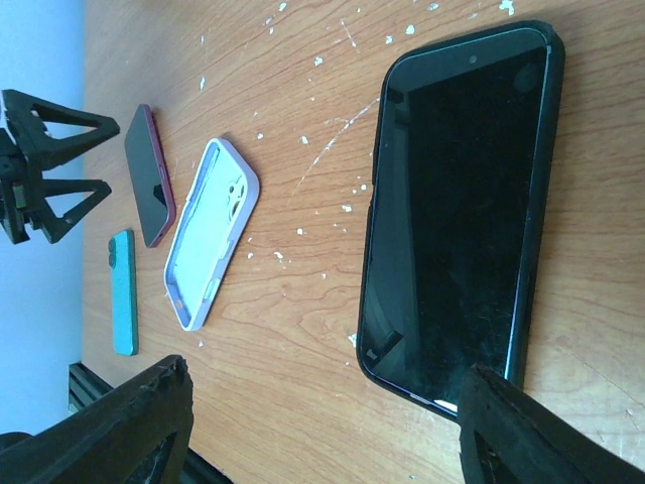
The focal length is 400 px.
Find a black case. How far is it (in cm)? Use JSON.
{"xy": [547, 126], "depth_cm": 13.1}
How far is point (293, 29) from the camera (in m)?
0.249
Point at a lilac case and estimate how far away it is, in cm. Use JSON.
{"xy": [225, 191], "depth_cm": 30.4}
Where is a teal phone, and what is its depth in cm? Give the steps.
Pixel: (122, 244)
Endpoints: (120, 232), (126, 355)
Size in the image = sqrt((126 - 120)**2 + (355 - 232)**2) = 123 px
Physical size ~ 14.5 cm
Depth = focal length * physical size / size in the image = 400 * 14.5 / 123 = 47.2 cm
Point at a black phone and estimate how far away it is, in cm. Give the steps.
Pixel: (469, 110)
Endpoints: (429, 408), (479, 32)
Size in the image = sqrt((479 - 429)**2 + (408 - 32)**2) = 379 px
Physical size ~ 15.0 cm
Depth = focal length * physical size / size in the image = 400 * 15.0 / 379 = 15.8 cm
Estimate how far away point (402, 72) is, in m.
0.174
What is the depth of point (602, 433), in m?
0.129
